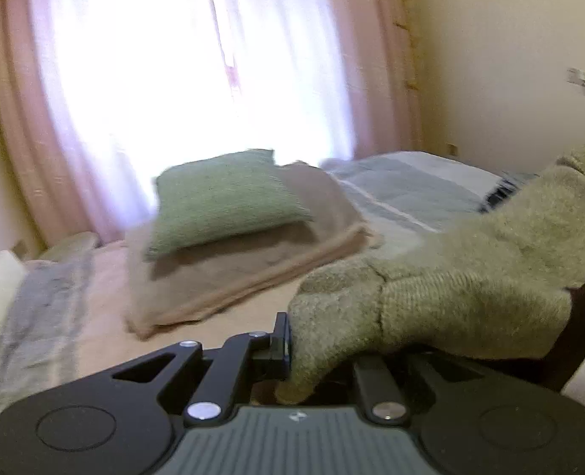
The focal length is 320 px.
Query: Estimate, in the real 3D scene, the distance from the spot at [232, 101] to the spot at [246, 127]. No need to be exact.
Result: Best guess: 18 cm.
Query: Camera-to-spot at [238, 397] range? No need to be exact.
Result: That's 7 cm.
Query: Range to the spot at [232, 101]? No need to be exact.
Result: I'd estimate 165 cm.
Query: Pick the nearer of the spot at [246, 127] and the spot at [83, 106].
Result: The nearer one is the spot at [83, 106].
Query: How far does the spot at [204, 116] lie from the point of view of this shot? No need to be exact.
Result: Around 161 cm.
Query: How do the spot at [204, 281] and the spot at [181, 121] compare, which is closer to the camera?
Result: Should be the spot at [204, 281].
